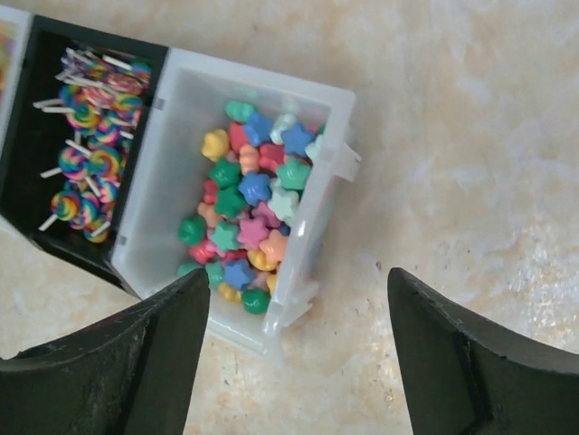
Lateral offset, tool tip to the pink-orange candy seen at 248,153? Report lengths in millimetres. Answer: left 39
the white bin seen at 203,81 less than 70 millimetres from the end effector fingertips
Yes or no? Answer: no
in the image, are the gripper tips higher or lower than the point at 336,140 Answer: lower
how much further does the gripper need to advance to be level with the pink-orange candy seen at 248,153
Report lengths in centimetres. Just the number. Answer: 13.8
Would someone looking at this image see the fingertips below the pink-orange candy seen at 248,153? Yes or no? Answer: yes
